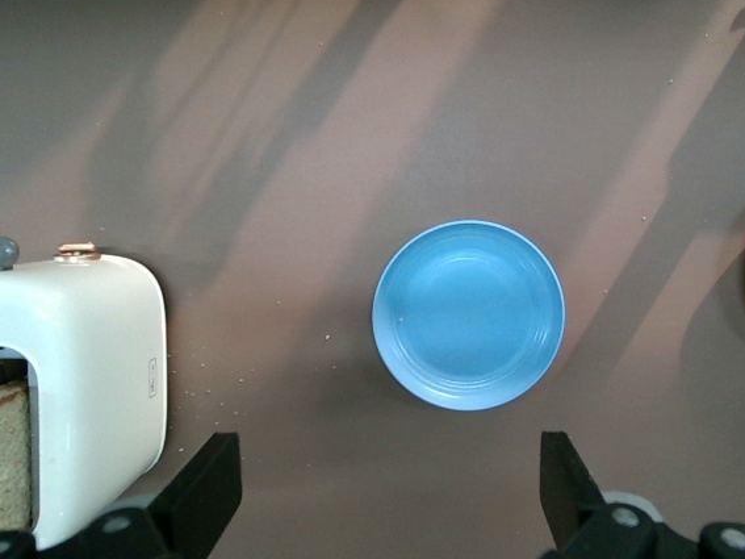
### which way to nudge the arm for the white toaster, left or right
Hmm, left.

### which way to nudge the arm for the blue plate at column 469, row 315, left or right
Hmm, right.

### How far to go forward till I'm level with the white toaster (centimetres)?
The white toaster is 22.5 centimeters ahead.

### In the direction the gripper is pointing, how far off is the blue plate (centimetres)?
37.9 centimeters more.

